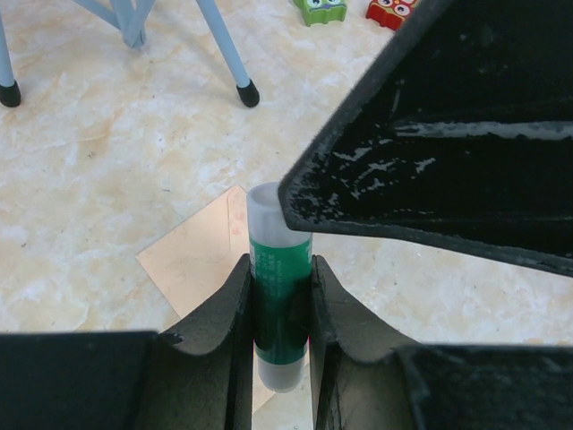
(1) What's the z-distance of pixel (211, 155) from the camera? Use inches. Leave out the unit.
Solution: 14.9
(2) Say which is nearer to the lens: pixel (544, 75) or pixel (53, 237).
Solution: pixel (544, 75)
(3) How far back from the lens is pixel (239, 81)? Use inches. Leave out the unit.
Solution: 14.8
(4) Is pixel (2, 86) located more distant from the camera compared to pixel (226, 342)?
Solution: Yep.
(5) How much distance separates the camera from pixel (28, 131)? Use inches. Leave out the unit.
Solution: 14.8
(6) how far between pixel (544, 75) and pixel (211, 155)
Use inches. Leave out the unit.
Solution: 13.4
(7) I'd like to know the distance between pixel (2, 86) and pixel (226, 342). Use inches. Leave out the unit.
Solution: 16.4
